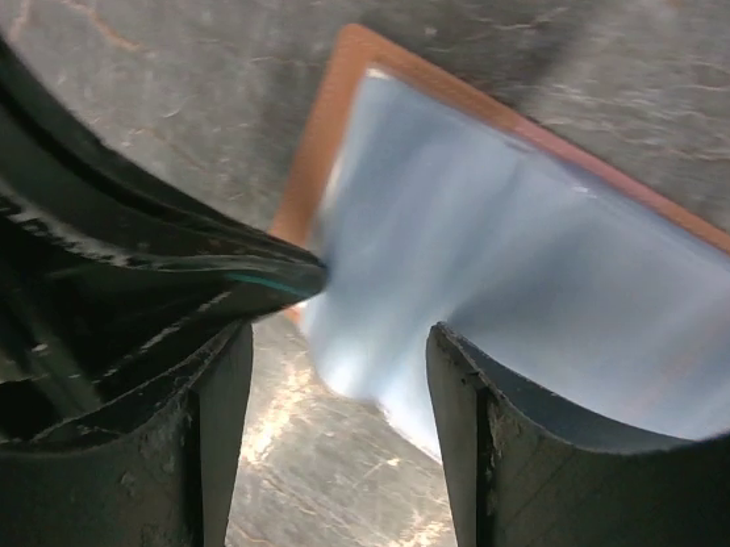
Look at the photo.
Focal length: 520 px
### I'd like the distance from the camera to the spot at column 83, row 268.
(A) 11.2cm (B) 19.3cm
(A) 11.2cm

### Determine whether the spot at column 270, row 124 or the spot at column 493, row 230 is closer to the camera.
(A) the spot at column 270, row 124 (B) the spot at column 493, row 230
(B) the spot at column 493, row 230

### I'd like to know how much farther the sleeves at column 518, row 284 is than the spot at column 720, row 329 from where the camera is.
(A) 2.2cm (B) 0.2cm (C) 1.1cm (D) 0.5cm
(A) 2.2cm

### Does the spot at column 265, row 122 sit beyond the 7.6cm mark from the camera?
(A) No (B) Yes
(B) Yes

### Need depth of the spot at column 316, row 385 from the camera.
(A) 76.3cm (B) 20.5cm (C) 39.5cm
(B) 20.5cm

